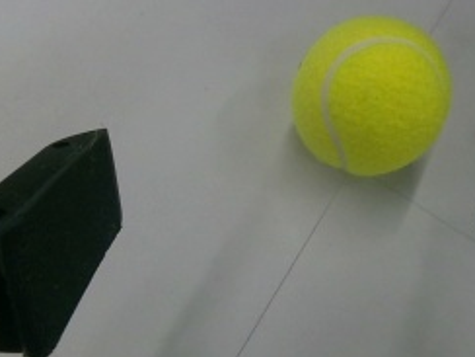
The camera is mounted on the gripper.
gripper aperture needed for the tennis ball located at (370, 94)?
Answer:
Side to side, the width of the tennis ball located at (370, 94) is about 6.1 cm.
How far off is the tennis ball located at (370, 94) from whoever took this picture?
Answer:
The estimated depth of the tennis ball located at (370, 94) from the camera is 15.3 cm.
